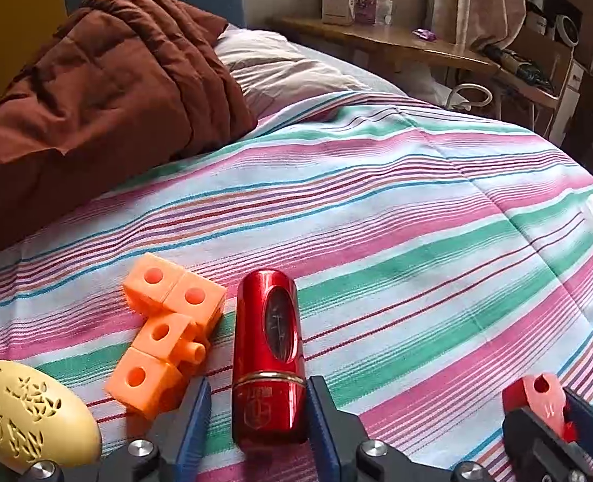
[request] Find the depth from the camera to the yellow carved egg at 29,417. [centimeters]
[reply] ~7.3 cm.
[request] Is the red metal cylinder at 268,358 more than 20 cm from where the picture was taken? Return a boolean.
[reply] False
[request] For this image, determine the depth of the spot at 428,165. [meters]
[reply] ~0.244 m.
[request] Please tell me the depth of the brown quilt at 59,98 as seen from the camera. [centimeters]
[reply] ~19.1 cm.
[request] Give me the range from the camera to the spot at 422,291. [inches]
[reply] ~6.2 in.
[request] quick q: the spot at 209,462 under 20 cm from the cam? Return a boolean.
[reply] True
